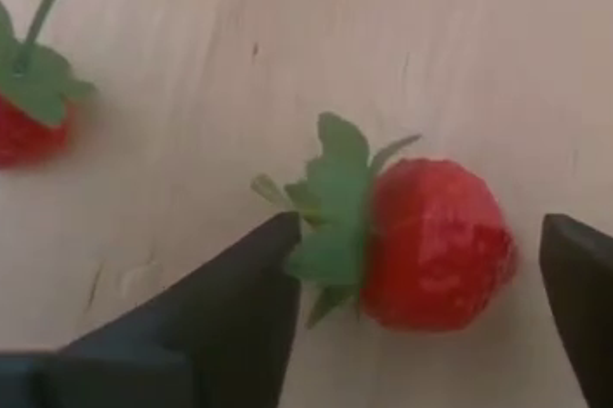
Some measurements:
Q: From where this photo was taken, how far away is the strawberry located at (415, 242), in cm? A rough figure will do.
A: 10 cm
